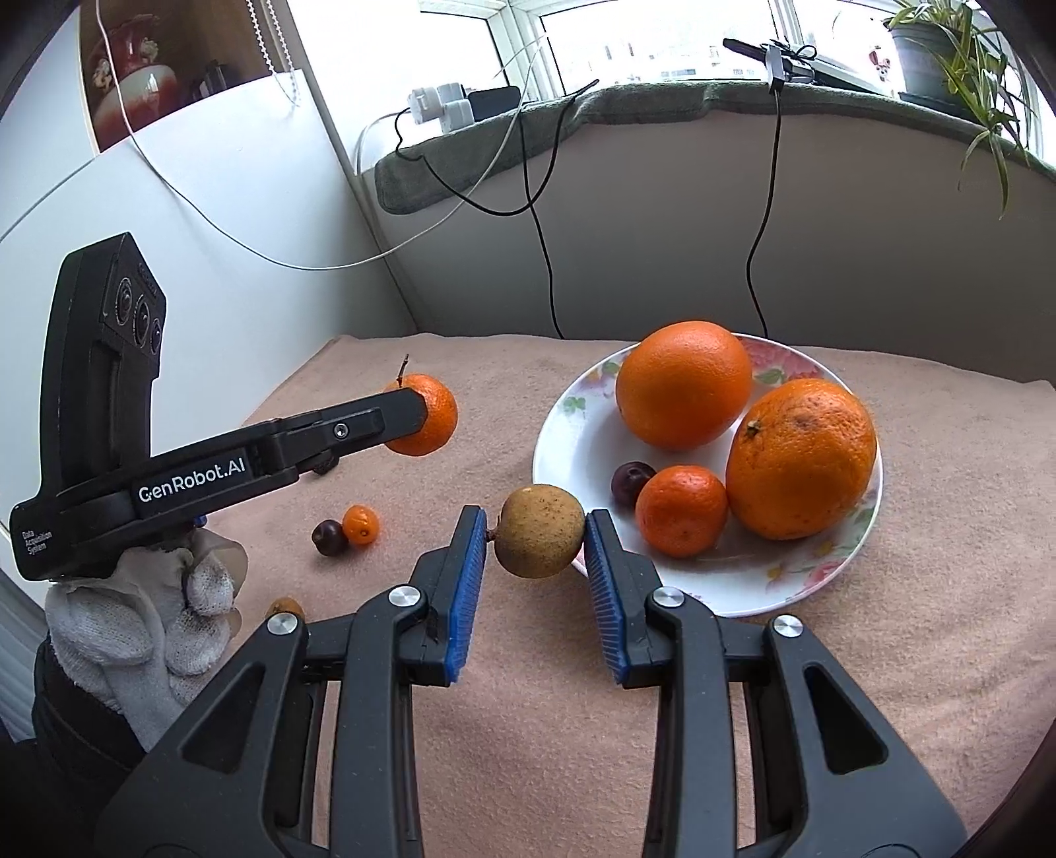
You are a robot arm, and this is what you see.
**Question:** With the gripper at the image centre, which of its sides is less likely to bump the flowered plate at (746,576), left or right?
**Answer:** Left

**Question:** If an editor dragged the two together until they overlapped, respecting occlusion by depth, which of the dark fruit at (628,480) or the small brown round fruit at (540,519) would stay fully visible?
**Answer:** The small brown round fruit

